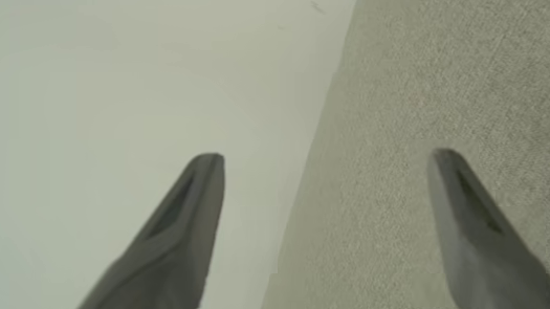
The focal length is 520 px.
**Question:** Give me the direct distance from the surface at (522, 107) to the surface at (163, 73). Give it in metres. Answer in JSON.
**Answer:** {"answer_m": 0.539}

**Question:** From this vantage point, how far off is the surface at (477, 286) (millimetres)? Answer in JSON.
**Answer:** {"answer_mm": 80}

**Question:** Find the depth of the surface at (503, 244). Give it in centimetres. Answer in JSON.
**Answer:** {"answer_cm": 8.2}

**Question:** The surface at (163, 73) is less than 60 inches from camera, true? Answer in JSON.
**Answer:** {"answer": true}

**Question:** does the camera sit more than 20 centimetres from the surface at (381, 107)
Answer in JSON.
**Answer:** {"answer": true}

